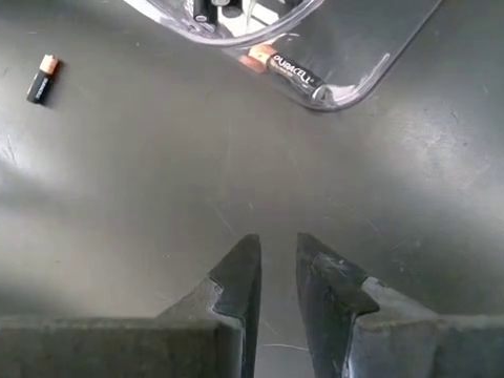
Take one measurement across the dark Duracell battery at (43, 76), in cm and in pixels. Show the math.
Actual size ≈ 4.5 cm
Opposite edges: (33, 102), (53, 55)
Size in the image = sqrt((53 - 33)^2 + (102 - 55)^2) = 51 px
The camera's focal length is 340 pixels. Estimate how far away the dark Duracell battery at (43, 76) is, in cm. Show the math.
Depth = focal length * actual size / size in the image = 340 * 4.5 / 51 = 30.0 cm
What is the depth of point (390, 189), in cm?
16.7
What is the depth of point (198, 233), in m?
0.216
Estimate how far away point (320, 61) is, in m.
0.185
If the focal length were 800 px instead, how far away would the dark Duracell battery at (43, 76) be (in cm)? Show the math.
Depth = focal length * actual size / size in the image = 800 * 4.5 / 51 = 70.6 cm
